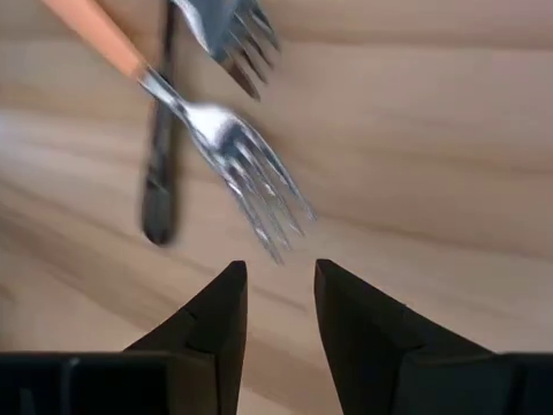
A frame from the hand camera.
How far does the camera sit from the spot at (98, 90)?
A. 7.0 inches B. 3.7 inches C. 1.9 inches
A
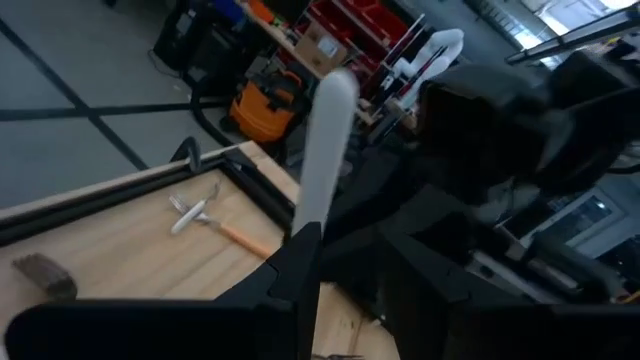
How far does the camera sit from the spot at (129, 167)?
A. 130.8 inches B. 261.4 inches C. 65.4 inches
C
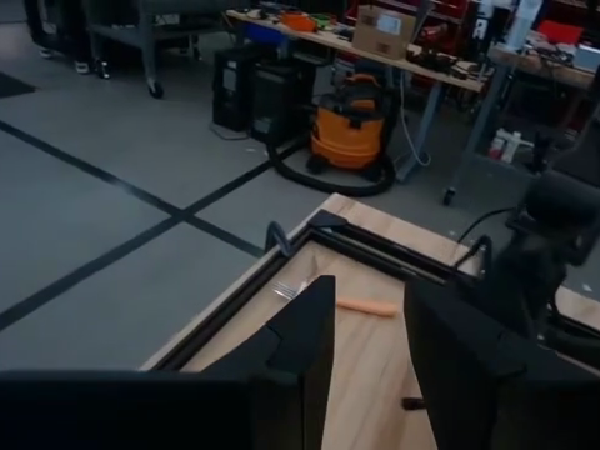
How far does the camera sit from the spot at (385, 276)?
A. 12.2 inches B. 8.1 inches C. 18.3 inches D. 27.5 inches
D
